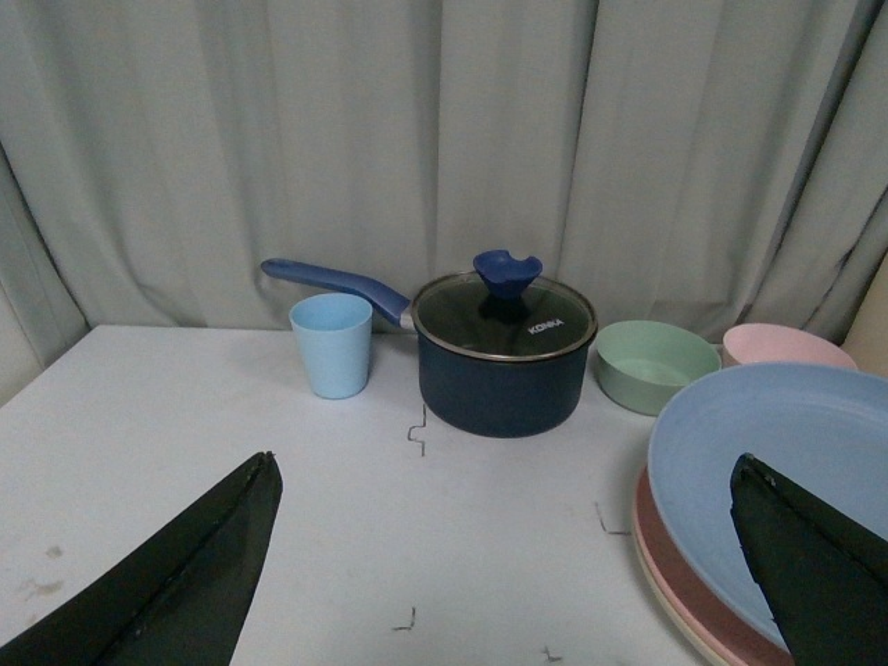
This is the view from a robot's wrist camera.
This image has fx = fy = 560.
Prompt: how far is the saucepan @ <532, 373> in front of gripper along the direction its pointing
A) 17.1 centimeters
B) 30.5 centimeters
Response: B

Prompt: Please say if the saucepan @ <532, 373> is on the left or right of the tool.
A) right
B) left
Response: A

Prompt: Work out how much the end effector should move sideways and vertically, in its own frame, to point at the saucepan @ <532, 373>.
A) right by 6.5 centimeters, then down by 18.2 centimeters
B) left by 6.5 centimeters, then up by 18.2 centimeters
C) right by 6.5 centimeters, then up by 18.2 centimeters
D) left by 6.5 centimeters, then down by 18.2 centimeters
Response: A

